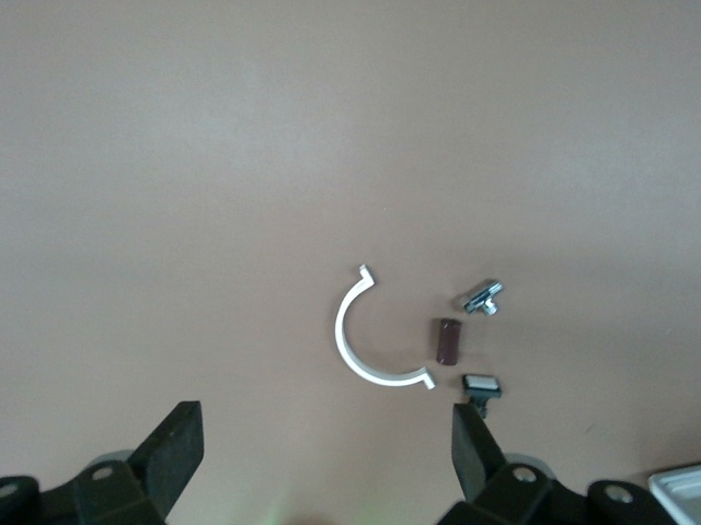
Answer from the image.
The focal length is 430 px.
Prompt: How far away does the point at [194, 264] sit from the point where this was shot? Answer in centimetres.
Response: 61.1

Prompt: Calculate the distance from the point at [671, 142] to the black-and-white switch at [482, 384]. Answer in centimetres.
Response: 40.0

